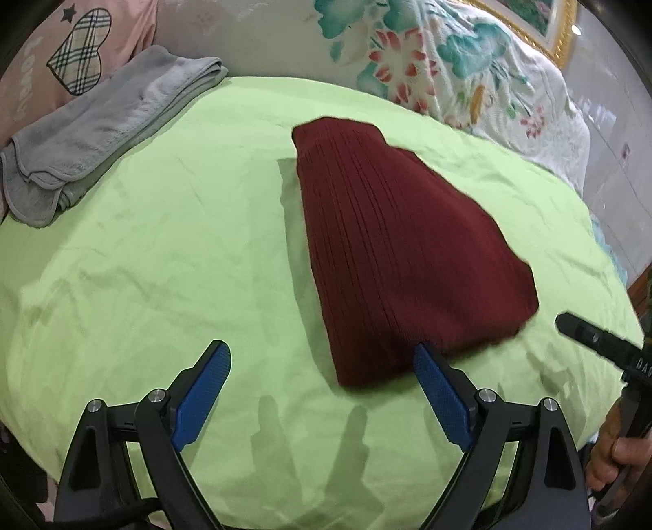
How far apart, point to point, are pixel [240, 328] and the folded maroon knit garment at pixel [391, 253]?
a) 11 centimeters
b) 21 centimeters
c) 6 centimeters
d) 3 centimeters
a) 11 centimeters
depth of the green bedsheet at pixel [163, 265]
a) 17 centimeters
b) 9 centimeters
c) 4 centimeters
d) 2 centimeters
a) 17 centimeters
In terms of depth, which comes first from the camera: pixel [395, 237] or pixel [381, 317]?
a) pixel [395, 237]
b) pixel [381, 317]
b) pixel [381, 317]
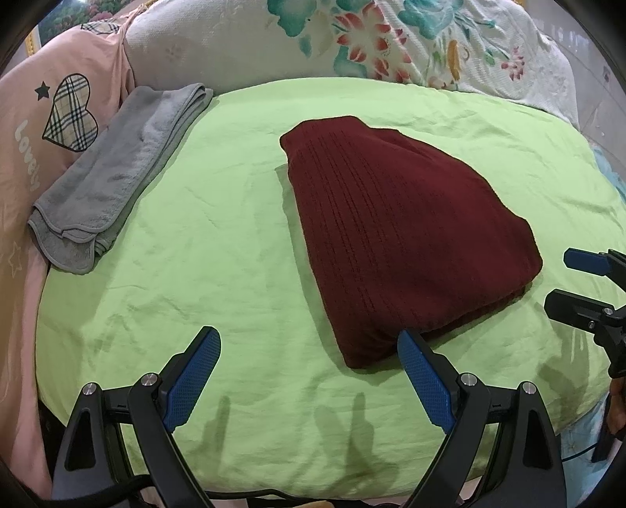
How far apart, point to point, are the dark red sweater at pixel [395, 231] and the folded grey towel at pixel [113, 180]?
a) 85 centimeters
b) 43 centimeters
b) 43 centimeters
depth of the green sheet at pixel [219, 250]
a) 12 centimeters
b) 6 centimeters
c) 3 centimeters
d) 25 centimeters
d) 25 centimeters
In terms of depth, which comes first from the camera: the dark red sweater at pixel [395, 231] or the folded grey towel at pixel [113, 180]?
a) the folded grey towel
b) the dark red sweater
b) the dark red sweater
